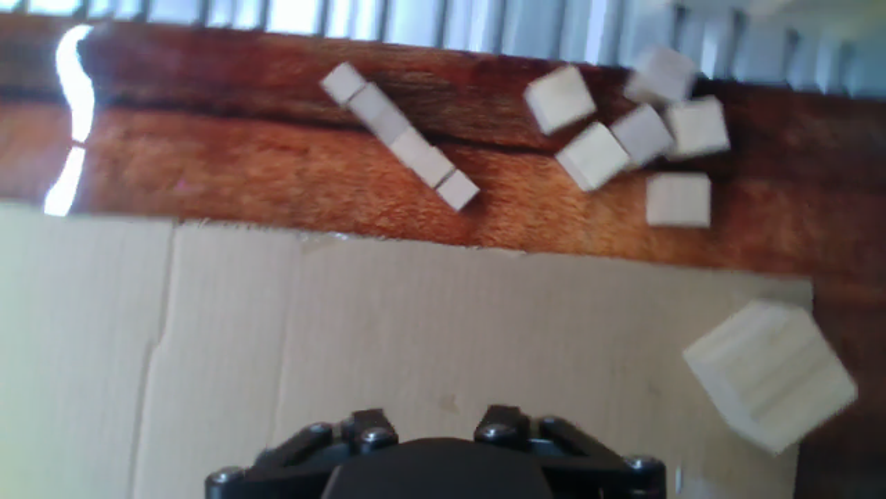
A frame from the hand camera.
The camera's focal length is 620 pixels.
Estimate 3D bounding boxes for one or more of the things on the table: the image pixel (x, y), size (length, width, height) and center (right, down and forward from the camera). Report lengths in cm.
- small wooden cube: [769, 370]; [6.9, 6.6, 6.2]; [20.0, 7.6, 39.7] cm
- small wooden cube: [661, 75]; [3.6, 3.2, 3.2]; [14.1, -11.0, 41.1] cm
- small wooden cube: [559, 99]; [3.5, 3.3, 3.1]; [7.5, -9.6, 41.0] cm
- small wooden cube: [595, 155]; [3.4, 3.3, 3.1]; [9.7, -5.9, 41.0] cm
- small wooden cube: [677, 200]; [3.4, 3.3, 2.9]; [15.4, -3.1, 41.2] cm

